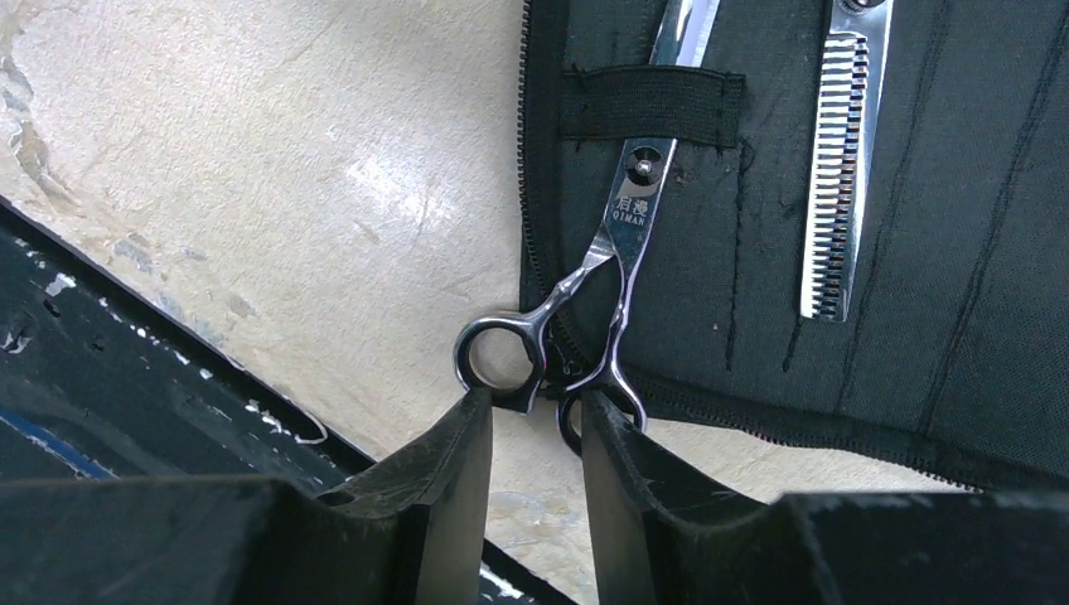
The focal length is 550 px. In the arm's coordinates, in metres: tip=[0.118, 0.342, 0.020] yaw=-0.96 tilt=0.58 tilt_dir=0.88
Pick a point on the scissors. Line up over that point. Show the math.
Scissors: at (622, 238)
Going straight down, the gripper lands at: (541, 397)
Gap right in the image ≈ 0.021 m
Gap up in the image ≈ 0.046 m
Image right, in the arm's axes = (cos(yaw), sin(yaw)) = (cos(-0.96), sin(-0.96)) = (0.574, -0.819)
Image up, in the arm's axes = (-sin(yaw), cos(yaw)) = (0.819, 0.574)
Move = gap right × image right + gap up × image up = 0.021 × (0.574, -0.819) + 0.046 × (0.819, 0.574) = (0.050, 0.009) m
Goal = tip + move = (0.118, 0.342) + (0.050, 0.009) = (0.168, 0.351) m
Distance to move = √(0.050² + 0.009²) = 0.051 m
Lined up before moving (within 0.02 m)? 0.051 ≥ 0.02, so no
